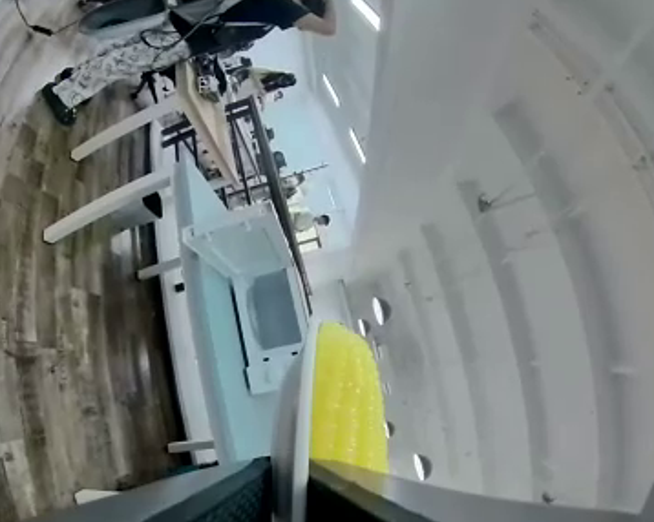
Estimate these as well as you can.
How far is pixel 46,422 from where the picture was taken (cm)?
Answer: 56.3 cm
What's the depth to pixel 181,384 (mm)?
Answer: 1457 mm
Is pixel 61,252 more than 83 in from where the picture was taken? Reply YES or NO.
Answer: NO
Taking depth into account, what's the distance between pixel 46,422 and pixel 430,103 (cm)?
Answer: 381.5 cm
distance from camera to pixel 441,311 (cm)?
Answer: 544.9 cm
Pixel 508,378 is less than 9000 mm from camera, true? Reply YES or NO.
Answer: YES
